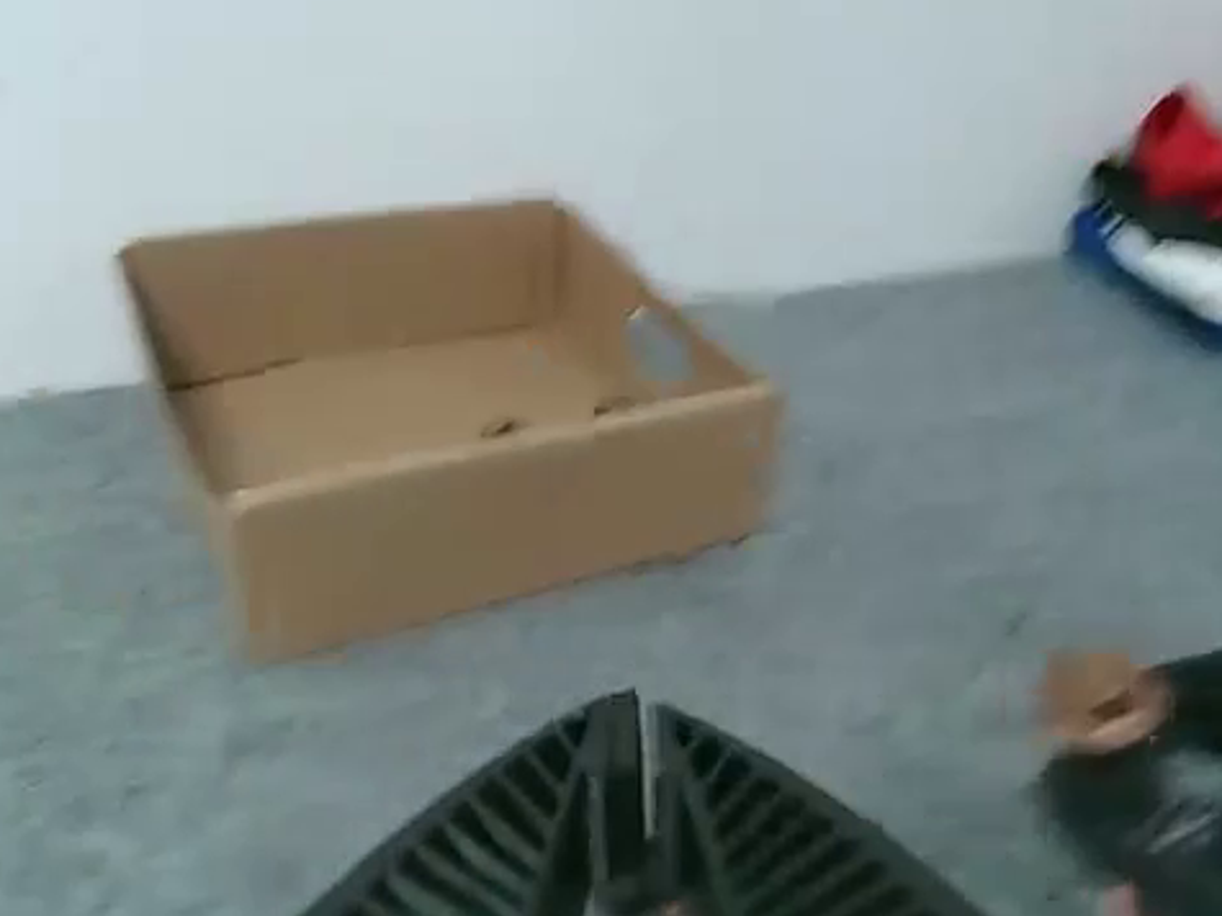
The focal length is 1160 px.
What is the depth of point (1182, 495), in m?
0.514
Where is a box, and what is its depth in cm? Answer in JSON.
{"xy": [441, 412], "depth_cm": 49.8}
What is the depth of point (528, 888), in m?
0.097
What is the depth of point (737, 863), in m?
0.100
